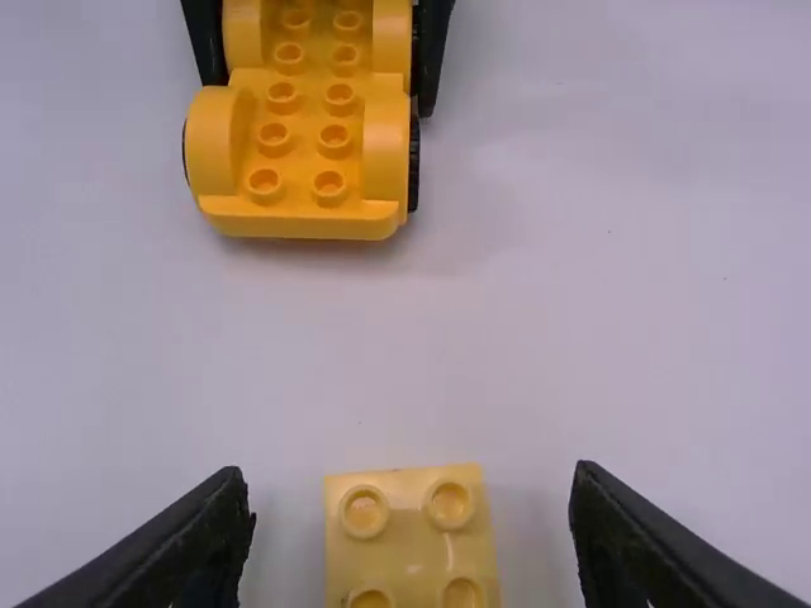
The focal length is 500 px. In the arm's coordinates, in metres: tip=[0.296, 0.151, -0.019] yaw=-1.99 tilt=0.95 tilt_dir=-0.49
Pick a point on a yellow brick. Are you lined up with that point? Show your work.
Yellow brick: pixel (412, 538)
Going straight down, the gripper lands at: (409, 494)
Gap right in the image ≈ 0.001 m
Gap up in the image ≈ -0.009 m
Image right, in the arm's axes = (cos(yaw), sin(yaw)) = (cos(-1.99), sin(-1.99)) = (-0.407, -0.913)
Image up, in the arm's axes = (-sin(yaw), cos(yaw)) = (0.913, -0.407)
Move = gap right * image right + gap up * image up = 0.001 * (-0.407, -0.913) + (-0.009) * (0.913, -0.407) = (-0.009, 0.003) m
New position = tip + move = (0.296, 0.151) + (-0.009, 0.003) = (0.287, 0.154) m
Distance to move = sqrt((-0.009)^2 + 0.003^2) = 0.009 m
Lined up (within 0.02 m)? 0.009 < 0.02, so yes
